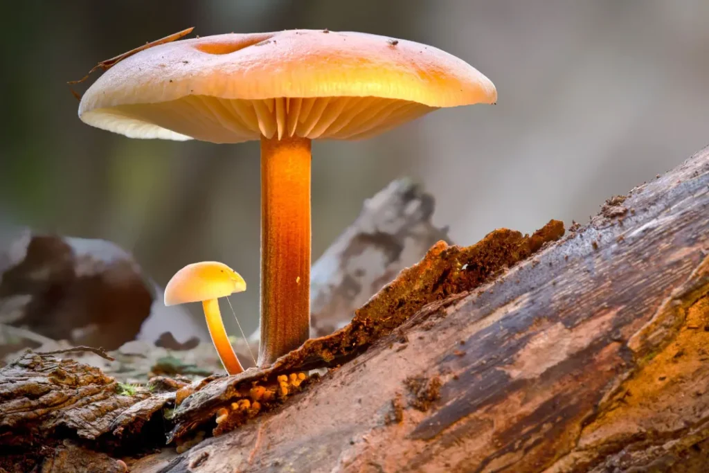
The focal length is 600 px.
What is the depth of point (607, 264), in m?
0.056
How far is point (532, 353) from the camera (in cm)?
5.3
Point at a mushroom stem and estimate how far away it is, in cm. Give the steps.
Pixel: (286, 246)
Edge pixels: (282, 354), (288, 138)
Span in pixels = √((288 - 282)² + (354 - 138)²) = 216 px
Actual span ≈ 2.9 cm
Distance from the camera = focal length × actual span / span in pixels = 600 × 2.9 / 216 = 8.1 cm
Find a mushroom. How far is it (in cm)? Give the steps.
Pixel: (283, 123)
Edge pixels: (84, 120), (496, 100)
Span in pixels = √((496 - 84)² + (120 - 100)²) = 412 px
Actual span ≈ 4.7 cm
Distance from the camera = focal length × actual span / span in pixels = 600 × 4.7 / 412 = 6.8 cm
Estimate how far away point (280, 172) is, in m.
0.078
